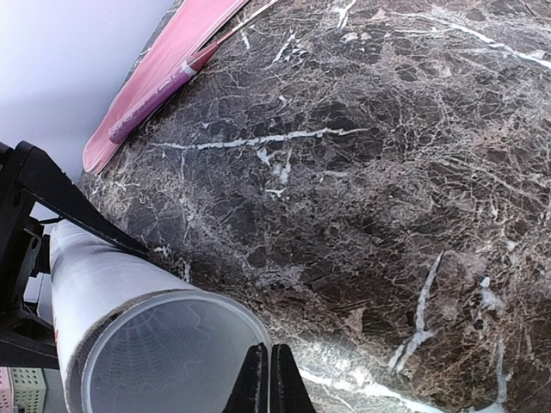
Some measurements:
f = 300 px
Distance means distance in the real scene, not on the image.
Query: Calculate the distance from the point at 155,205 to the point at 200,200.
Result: 7.6 centimeters or so.
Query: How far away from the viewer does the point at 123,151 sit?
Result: 41.2 centimeters, roughly.
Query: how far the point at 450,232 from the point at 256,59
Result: It's about 24.6 centimeters.
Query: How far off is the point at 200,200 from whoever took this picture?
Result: About 26.9 centimeters.
